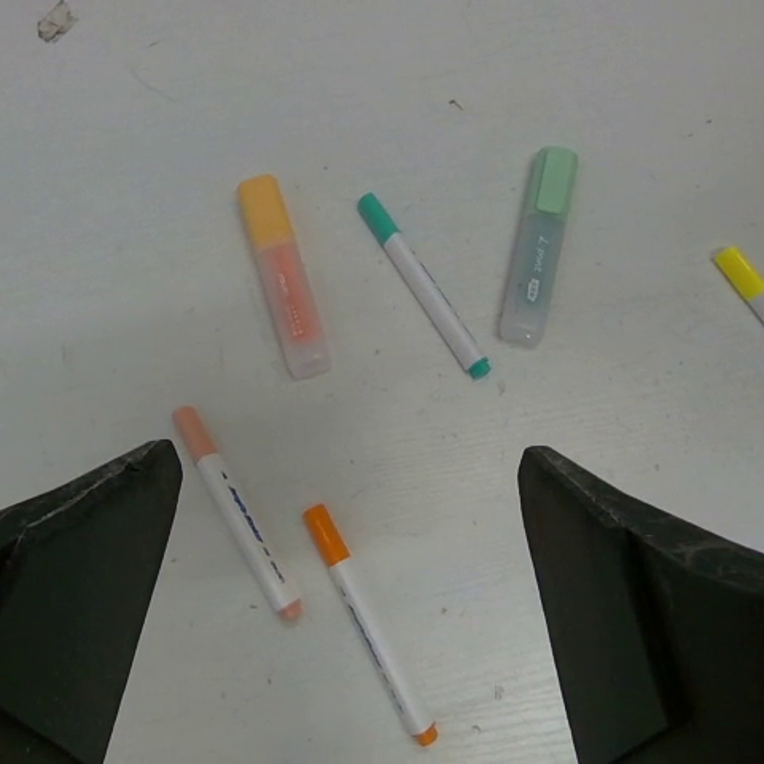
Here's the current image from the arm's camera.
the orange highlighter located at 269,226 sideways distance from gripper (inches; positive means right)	-2.0
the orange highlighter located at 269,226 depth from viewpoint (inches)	13.6
